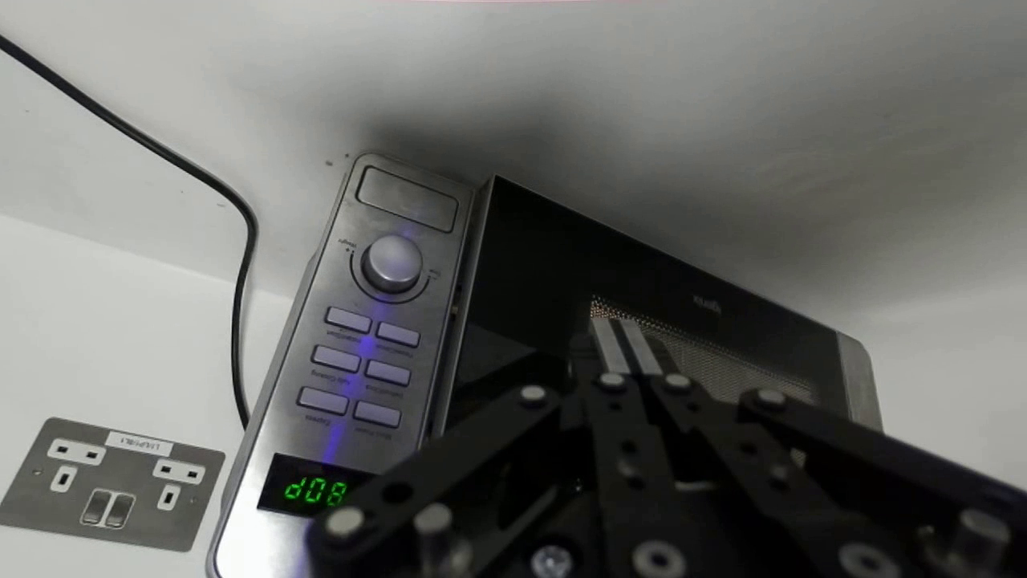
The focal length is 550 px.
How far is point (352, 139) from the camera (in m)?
0.354
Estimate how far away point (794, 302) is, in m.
0.451
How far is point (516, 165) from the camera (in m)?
0.355
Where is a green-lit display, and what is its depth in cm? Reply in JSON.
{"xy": [310, 489], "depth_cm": 25.2}
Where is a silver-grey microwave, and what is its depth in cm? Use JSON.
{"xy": [554, 266], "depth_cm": 33.9}
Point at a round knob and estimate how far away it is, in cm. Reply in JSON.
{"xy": [394, 262], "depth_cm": 30.1}
